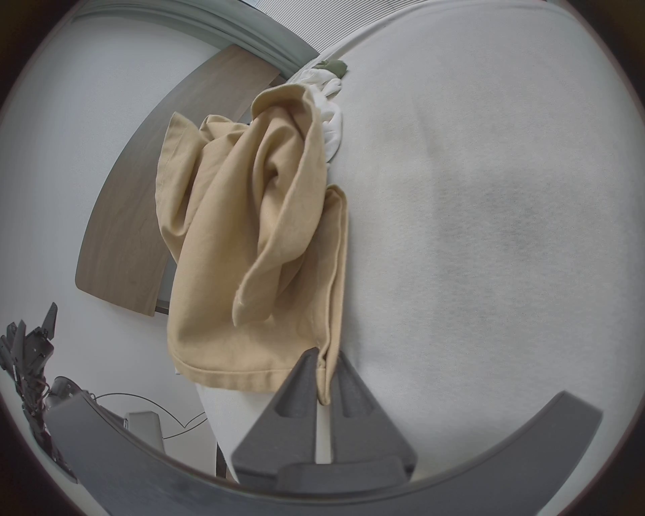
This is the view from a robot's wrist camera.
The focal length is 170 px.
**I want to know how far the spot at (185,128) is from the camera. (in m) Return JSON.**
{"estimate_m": 0.107}

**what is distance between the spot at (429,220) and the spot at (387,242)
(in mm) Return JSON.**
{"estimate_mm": 22}

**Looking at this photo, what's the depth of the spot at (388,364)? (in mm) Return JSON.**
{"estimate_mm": 62}

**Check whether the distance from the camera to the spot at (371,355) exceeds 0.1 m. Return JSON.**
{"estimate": false}

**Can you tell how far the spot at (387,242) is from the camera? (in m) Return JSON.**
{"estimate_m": 0.081}

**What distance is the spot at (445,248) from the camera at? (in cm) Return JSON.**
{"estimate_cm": 6.1}

